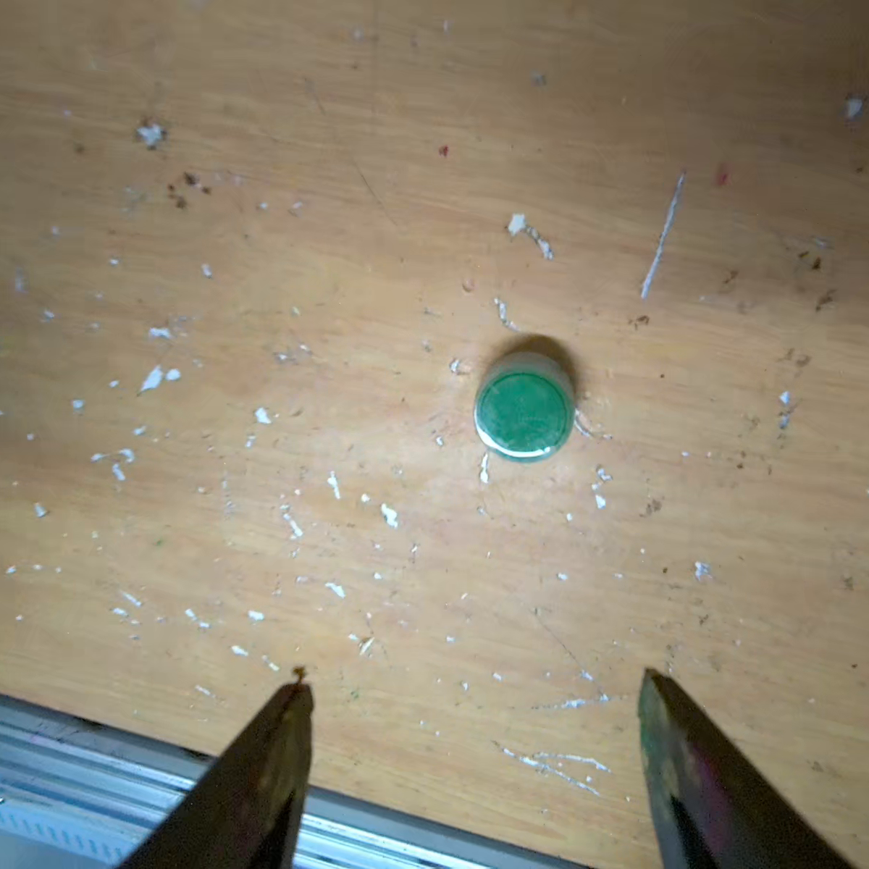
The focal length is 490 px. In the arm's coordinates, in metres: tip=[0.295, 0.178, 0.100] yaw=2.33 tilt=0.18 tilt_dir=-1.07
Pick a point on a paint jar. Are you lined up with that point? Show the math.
Paint jar: at (525, 400)
Where the gripper would land: (509, 472)
Error right in the image ≈ 0.005 m
Error up in the image ≈ 0.031 m
Image right, in the arm's axes = (cos(yaw), sin(yaw)) = (cos(2.33), sin(2.33)) = (-0.688, 0.725)
Image up, in the arm's axes = (-sin(yaw), cos(yaw)) = (-0.725, -0.688)
Move = error right × image right + error up × image up = 0.005 × (-0.688, 0.725) + 0.031 × (-0.725, -0.688) = (-0.026, -0.018) m
Target = tip + move = (0.295, 0.178) + (-0.026, -0.018) = (0.269, 0.160) m
Distance to move = √((-0.026)² + (-0.018)²) = 0.032 m
Lined up (within 0.02 m)? 0.032 ≥ 0.02, so no
